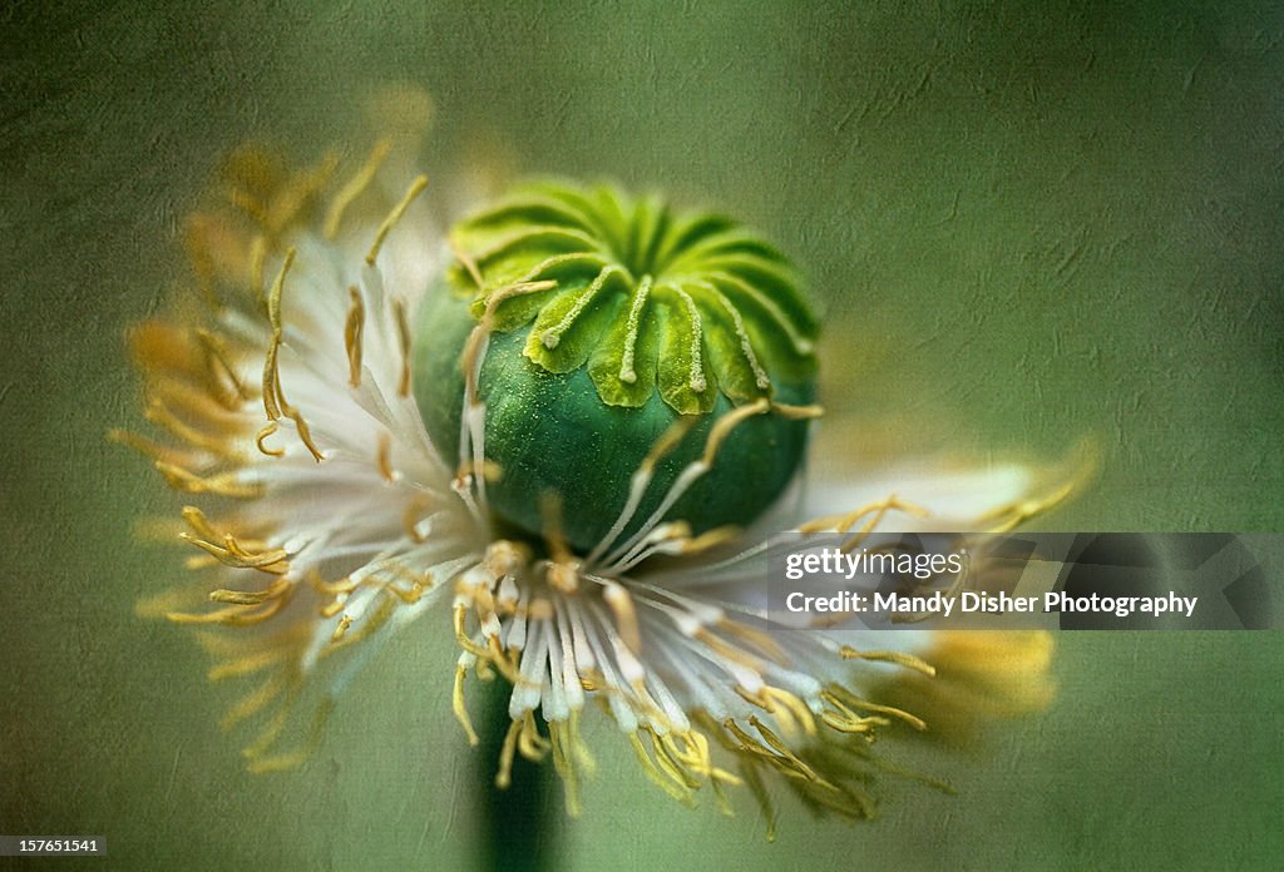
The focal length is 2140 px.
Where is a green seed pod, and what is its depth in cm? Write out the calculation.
Pixel: (616, 357)
Edges: (423, 315), (811, 399)
Apparent size = √((811 - 423)² + (399 - 315)²) = 397 px
Real size ≈ 1.9 cm
Distance from the camera = focal length × real size / apparent size = 2140 × 1.9 / 397 = 10.2 cm
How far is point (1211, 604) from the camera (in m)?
0.116
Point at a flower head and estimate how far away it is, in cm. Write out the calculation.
Pixel: (528, 479)
Edges: (143, 325), (1041, 697)
Apparent size = √((1041 - 143)² + (697 - 325)²) = 972 px
Real size ≈ 5.0 cm
Distance from the camera = focal length × real size / apparent size = 2140 × 5.0 / 972 = 11.0 cm
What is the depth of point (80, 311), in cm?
11.6
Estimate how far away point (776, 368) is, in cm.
10.6
